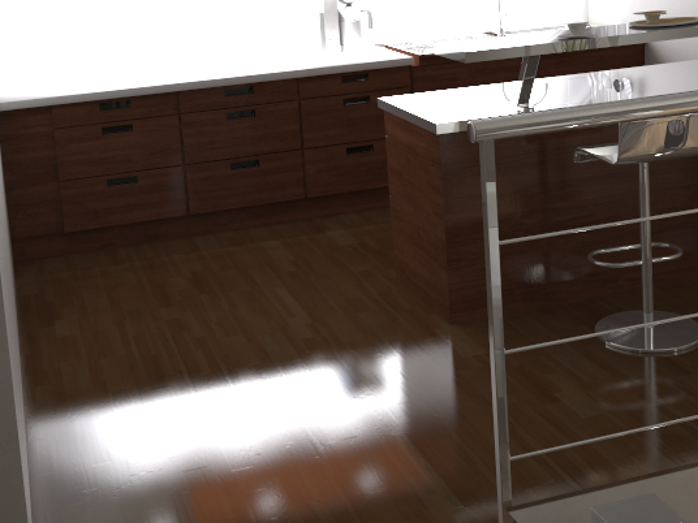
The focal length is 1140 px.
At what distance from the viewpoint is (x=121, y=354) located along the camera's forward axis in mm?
4418

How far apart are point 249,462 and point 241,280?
5.55ft

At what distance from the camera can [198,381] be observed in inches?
163

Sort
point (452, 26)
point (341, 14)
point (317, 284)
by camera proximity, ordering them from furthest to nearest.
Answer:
point (452, 26) → point (341, 14) → point (317, 284)

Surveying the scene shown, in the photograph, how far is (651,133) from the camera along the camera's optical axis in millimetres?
3814

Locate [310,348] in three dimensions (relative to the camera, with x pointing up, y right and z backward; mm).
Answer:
(-311, -142, -4354)

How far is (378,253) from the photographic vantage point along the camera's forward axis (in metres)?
5.39

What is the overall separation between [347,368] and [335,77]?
2121 millimetres

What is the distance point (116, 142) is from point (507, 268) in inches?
84.6

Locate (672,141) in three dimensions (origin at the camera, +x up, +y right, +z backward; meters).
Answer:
(0.41, 1.10, -3.85)

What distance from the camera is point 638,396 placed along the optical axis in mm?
3781

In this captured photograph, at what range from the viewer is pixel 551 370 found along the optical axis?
4019mm

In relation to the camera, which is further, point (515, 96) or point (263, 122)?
point (263, 122)

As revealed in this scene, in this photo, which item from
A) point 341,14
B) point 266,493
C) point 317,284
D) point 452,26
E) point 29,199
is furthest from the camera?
point 452,26

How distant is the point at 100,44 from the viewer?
6.03 meters

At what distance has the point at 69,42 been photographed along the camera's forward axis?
5.97 meters

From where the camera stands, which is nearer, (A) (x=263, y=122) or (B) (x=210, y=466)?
(B) (x=210, y=466)

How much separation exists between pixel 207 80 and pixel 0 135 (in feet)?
3.34

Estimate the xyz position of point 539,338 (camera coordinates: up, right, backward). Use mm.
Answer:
(-274, 697, -4283)

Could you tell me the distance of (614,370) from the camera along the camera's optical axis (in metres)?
3.98

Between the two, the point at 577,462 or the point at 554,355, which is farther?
the point at 554,355

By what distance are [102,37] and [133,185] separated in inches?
36.7

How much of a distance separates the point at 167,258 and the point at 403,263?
4.15 ft
